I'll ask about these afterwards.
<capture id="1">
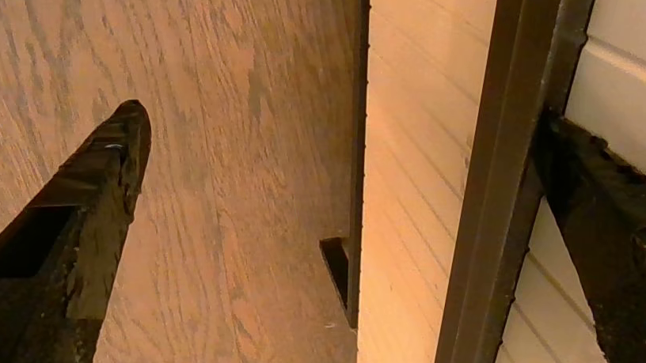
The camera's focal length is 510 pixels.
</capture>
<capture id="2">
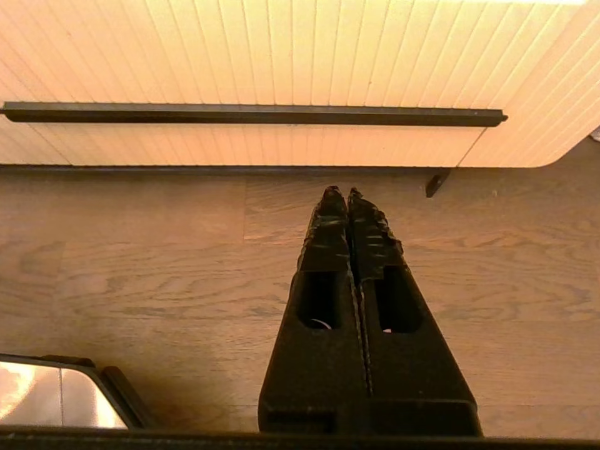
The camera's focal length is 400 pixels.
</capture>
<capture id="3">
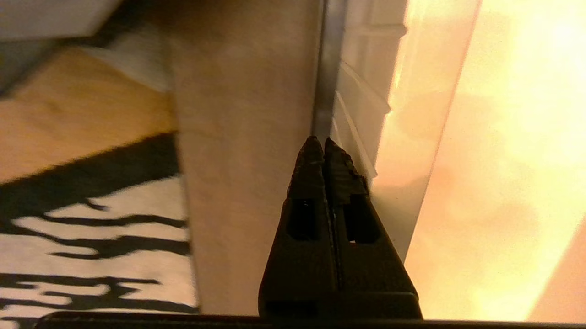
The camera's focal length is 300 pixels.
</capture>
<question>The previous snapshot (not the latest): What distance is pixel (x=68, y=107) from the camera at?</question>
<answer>approximately 45.4 cm</answer>
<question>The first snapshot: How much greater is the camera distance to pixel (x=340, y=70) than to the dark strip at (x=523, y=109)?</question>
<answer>approximately 26.8 cm</answer>
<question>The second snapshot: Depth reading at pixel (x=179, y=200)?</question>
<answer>approximately 72.2 cm</answer>
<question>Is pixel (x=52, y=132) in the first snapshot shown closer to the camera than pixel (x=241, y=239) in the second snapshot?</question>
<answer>yes</answer>
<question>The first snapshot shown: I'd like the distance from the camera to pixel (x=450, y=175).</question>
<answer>approximately 19.9 cm</answer>
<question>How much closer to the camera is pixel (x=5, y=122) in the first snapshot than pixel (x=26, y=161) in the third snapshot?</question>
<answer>18.8 cm</answer>
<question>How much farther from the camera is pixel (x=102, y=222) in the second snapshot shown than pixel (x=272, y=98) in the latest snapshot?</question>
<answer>20.4 cm</answer>
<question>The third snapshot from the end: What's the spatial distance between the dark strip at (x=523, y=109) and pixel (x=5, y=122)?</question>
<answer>approximately 35.8 cm</answer>
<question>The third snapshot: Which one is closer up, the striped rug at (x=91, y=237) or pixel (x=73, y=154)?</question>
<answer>pixel (x=73, y=154)</answer>
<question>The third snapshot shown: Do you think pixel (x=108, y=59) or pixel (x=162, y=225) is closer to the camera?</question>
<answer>pixel (x=108, y=59)</answer>
